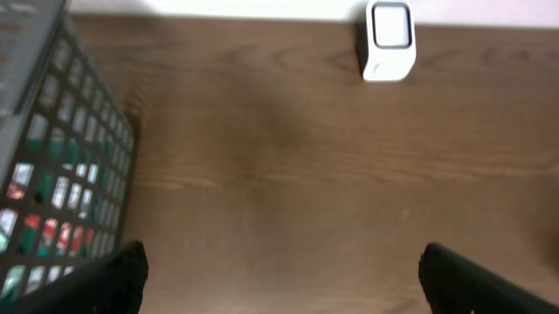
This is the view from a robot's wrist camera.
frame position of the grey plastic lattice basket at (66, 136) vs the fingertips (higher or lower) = higher
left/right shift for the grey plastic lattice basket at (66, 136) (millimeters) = 187 to the left
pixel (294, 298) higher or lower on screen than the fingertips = lower
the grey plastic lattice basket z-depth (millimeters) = 245
